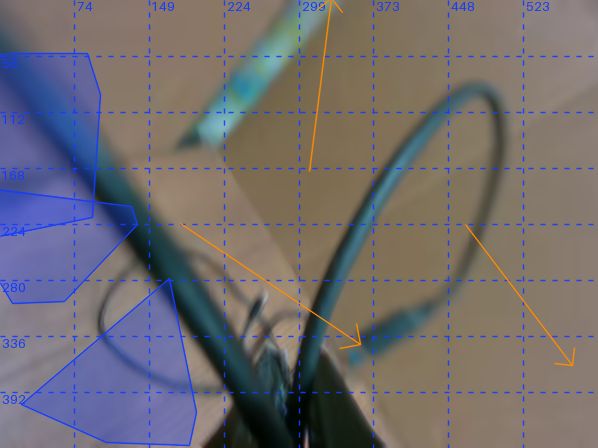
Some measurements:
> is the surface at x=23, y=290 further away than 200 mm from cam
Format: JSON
{"estimate": true}
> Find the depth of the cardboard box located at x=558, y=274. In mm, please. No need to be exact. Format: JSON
{"estimate_mm": 376}
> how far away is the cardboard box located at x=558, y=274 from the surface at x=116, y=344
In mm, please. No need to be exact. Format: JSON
{"estimate_mm": 429}
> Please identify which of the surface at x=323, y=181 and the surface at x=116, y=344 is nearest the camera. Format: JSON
{"estimate": "surface at x=116, y=344"}
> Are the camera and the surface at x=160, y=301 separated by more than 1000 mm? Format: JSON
{"estimate": false}
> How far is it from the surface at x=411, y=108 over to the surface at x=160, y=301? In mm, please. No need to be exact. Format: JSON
{"estimate_mm": 334}
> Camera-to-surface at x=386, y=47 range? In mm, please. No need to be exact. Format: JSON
{"estimate_mm": 402}
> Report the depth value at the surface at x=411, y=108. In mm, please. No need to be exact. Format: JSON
{"estimate_mm": 408}
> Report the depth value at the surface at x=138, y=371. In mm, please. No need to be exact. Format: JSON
{"estimate_mm": 395}
